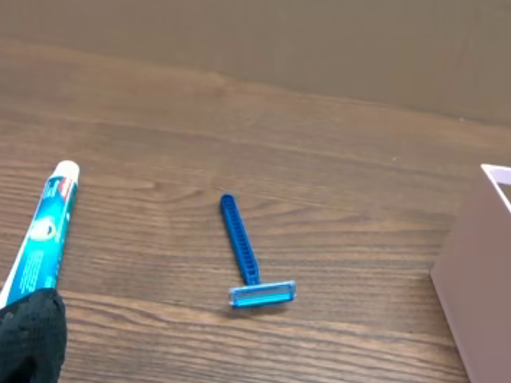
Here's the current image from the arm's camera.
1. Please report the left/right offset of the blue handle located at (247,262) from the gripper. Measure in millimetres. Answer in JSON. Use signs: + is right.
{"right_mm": -36}
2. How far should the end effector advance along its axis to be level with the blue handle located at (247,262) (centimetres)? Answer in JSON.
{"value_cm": 18.9}
